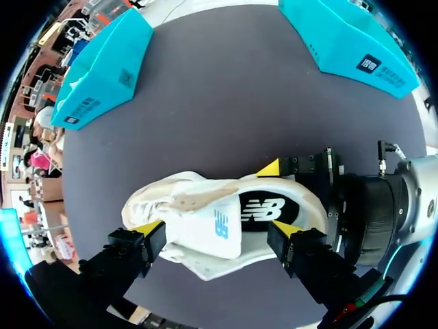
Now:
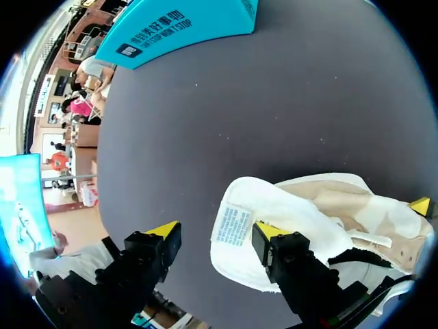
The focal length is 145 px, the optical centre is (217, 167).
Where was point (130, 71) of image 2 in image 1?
[75, 132]
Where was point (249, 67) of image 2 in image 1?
[129, 126]
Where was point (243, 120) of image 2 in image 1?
[129, 161]
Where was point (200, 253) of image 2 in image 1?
hidden
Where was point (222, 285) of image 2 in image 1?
[157, 273]
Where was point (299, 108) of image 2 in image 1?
[151, 144]
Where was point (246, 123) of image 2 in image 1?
[130, 162]
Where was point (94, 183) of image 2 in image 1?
[68, 235]
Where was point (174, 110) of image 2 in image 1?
[101, 161]
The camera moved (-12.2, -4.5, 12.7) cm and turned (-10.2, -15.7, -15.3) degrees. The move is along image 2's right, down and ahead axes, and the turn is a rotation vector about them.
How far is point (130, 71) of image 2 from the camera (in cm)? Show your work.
Match in image 1: (75, 132)
Lens distortion: too large to triangulate
Depth ≈ 31.2 cm
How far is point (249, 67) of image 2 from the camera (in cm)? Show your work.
Match in image 1: (129, 126)
Lens distortion: too large to triangulate
Depth ≈ 15.3 cm
